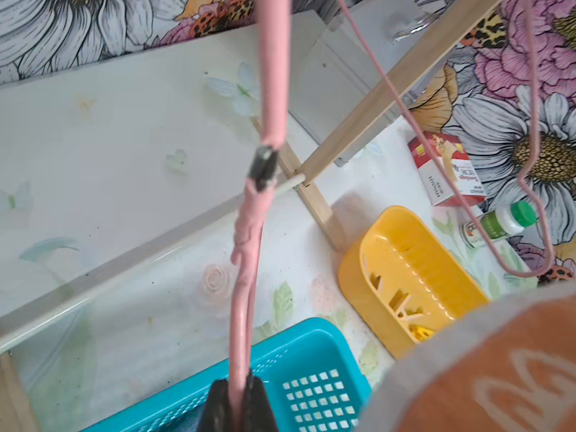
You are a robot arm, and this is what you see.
Of point column 307, row 295 and point column 190, row 353, which one is farther from the camera? -> point column 307, row 295
Of point column 114, row 359 and point column 364, row 75, which one is farther from the camera? -> point column 364, row 75
Of point column 10, row 227 and point column 244, row 420, which one is farther from the camera? -> point column 10, row 227
Give me the range from the camera to point column 75, row 216. Give it in mm. Digits only. -> 375
what is distance between point column 190, row 353 and point column 364, row 75
Give it in mm. Digits only. -> 408
